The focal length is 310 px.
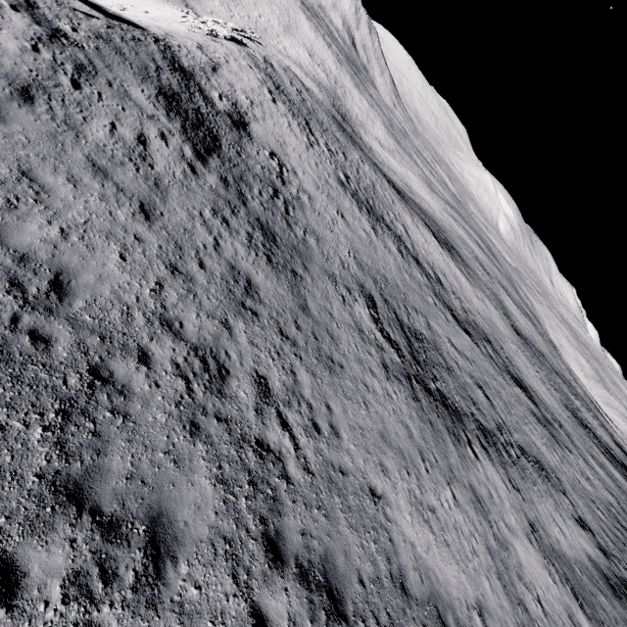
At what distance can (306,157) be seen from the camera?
24.4 meters

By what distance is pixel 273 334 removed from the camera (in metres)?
10.9

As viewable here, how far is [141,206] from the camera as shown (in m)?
10.1

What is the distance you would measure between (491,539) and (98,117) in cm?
2146

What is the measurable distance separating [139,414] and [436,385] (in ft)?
48.9

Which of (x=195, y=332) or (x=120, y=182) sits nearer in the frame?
(x=195, y=332)

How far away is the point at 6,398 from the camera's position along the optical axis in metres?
5.34

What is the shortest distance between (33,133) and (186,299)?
6.29 meters

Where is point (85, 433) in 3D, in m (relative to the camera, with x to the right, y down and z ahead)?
(-4.19, 2.21, 5.77)

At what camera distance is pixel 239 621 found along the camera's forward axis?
18.5 feet

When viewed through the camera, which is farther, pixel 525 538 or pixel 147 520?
pixel 525 538

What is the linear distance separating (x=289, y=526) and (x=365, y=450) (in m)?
3.97

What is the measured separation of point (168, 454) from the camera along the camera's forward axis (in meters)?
6.49

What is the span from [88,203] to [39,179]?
44.2 inches

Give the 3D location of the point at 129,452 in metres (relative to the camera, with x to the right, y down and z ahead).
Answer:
(-3.55, 2.68, 6.06)

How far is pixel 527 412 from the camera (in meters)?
26.1

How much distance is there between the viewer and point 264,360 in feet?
32.5

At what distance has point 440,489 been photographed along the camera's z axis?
11820 mm

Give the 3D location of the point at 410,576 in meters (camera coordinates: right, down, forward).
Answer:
(2.72, 7.33, 8.73)

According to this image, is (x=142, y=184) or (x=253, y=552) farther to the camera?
(x=142, y=184)

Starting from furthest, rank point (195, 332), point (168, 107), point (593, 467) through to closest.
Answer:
1. point (593, 467)
2. point (168, 107)
3. point (195, 332)

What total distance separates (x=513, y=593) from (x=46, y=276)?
17638 mm

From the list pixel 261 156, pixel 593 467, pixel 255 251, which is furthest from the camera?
pixel 593 467
